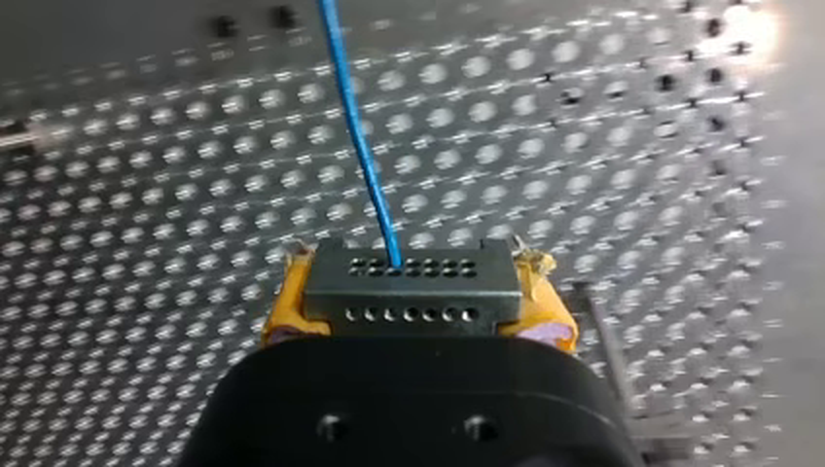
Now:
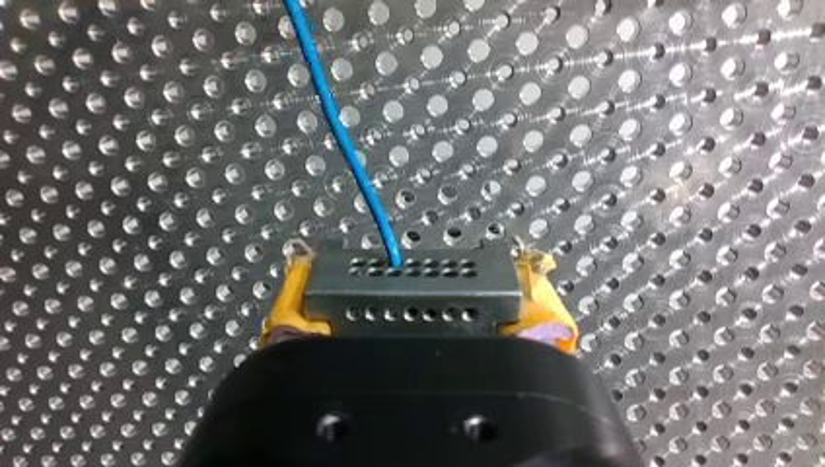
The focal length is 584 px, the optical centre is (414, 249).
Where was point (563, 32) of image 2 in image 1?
[252, 322]
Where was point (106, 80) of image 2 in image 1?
out of view
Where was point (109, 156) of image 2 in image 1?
out of view
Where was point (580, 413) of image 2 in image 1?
on the gripper
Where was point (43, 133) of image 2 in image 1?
out of view
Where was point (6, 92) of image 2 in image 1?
out of view
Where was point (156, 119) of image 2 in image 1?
out of view
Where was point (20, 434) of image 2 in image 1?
out of view
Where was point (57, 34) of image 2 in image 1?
out of view
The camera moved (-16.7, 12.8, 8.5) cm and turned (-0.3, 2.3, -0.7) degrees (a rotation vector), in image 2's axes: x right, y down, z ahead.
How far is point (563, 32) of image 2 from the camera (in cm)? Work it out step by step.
In image 1: (252, 322)
Lens distortion: small
Without the rotation = (252, 322) rotated by (0.3, -2.3, 0.7) degrees = (226, 318)
Parallax in x = 226 − 563 = -337 px
Pixels from centre = 226 − 414 = -188 px
Depth = (focal length × move right − pixels from centre × move ahead) ÷ parallax = (584 × (-16.7) − (-188) × 8.5) ÷ (-337) = (-9752.8 − (-1598)) ÷ (-337) = -8154.8 ÷ (-337) = 24.2 cm
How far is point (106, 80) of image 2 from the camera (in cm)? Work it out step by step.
In image 1: out of view, so can't triangulate
Depth by eye ≈ 27.2 cm
